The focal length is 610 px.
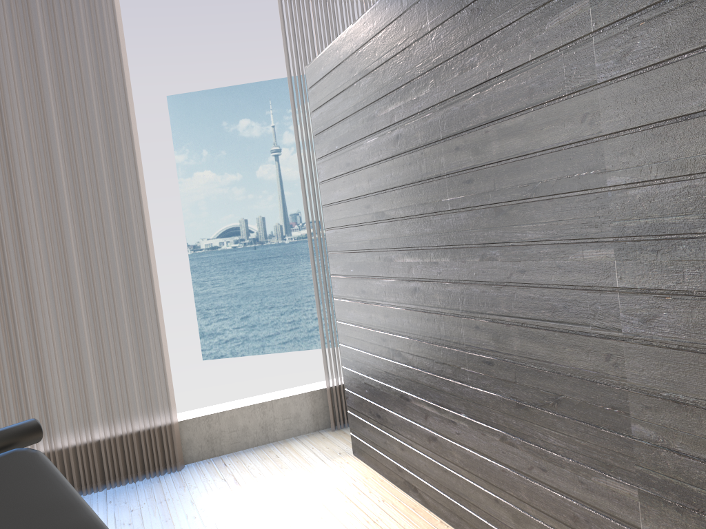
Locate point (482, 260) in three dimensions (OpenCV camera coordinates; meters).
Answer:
(0.43, -0.01, 2.03)

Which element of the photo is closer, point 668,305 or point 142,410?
point 668,305

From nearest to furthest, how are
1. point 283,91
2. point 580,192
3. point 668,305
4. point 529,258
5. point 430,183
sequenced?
1. point 668,305
2. point 580,192
3. point 529,258
4. point 430,183
5. point 283,91

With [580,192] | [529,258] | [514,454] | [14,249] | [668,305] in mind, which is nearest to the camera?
[668,305]

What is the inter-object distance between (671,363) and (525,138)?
0.73m

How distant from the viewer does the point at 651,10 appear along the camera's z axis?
133 cm

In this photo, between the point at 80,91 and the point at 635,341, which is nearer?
the point at 635,341

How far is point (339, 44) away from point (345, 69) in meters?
0.13

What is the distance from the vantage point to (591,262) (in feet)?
5.23

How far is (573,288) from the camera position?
1668mm

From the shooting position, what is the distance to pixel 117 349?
11.0ft

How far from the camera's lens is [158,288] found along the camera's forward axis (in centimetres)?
346

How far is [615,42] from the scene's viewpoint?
143 centimetres

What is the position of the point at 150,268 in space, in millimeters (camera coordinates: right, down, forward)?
(-1130, 21, 3416)

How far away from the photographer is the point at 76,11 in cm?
328

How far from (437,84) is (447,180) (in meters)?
0.34

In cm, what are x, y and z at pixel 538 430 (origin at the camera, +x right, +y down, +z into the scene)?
(57, 51, 188)

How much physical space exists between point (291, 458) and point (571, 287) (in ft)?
7.44

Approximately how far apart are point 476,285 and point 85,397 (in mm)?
2306

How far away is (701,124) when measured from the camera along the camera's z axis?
1.26 meters

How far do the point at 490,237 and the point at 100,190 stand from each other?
227cm

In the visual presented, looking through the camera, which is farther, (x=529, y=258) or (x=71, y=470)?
(x=71, y=470)

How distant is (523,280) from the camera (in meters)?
1.85
